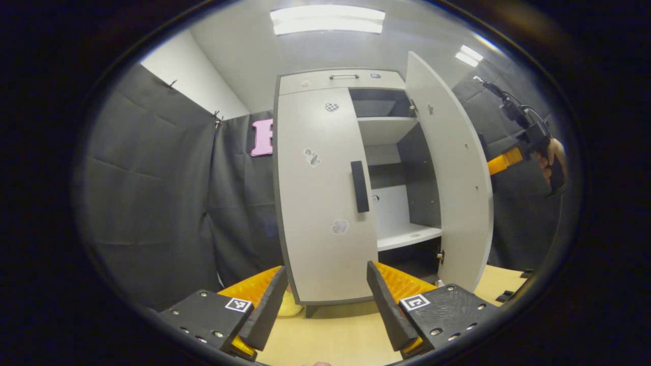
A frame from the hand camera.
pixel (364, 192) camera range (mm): 403
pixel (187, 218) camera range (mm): 723
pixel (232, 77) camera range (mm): 1694
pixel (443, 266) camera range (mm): 407
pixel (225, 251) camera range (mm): 932
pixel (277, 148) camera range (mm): 485
